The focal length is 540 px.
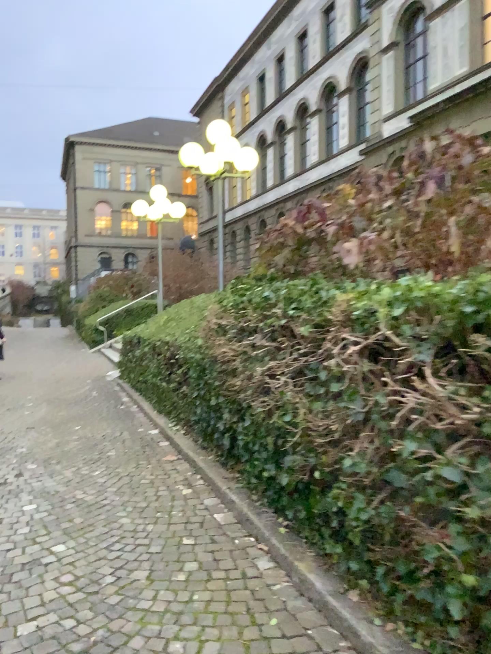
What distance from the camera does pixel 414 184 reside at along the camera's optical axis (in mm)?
3545

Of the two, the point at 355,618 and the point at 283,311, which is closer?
the point at 355,618

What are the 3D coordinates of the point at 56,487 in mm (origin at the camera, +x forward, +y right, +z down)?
(4301, -1495, 1337)

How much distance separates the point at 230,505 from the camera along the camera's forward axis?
12.3 ft

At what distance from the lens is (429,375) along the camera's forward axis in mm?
2340

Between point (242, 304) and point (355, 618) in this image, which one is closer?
point (355, 618)

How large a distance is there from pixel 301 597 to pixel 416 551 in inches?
31.1

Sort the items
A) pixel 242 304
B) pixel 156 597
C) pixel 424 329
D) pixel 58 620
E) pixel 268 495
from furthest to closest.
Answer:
pixel 242 304 > pixel 268 495 > pixel 156 597 > pixel 58 620 > pixel 424 329

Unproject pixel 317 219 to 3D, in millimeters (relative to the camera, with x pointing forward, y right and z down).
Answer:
(3920, 526, -726)

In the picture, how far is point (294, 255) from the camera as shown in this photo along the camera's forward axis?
4422 millimetres

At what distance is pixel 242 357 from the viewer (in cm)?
411

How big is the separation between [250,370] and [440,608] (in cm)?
220

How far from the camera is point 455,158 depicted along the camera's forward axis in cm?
364

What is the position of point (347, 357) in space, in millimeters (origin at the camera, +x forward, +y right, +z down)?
(2611, 499, 183)

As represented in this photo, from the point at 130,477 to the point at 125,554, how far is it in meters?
1.38

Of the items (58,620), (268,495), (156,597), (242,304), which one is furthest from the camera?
(242,304)

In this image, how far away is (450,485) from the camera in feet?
6.60

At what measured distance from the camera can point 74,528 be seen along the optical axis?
3.52 m

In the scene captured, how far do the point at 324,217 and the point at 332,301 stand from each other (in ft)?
3.53

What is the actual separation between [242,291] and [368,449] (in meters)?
2.13

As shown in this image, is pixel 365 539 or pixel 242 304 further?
pixel 242 304

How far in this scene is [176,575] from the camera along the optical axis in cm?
289

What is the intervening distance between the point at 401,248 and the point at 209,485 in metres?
2.29
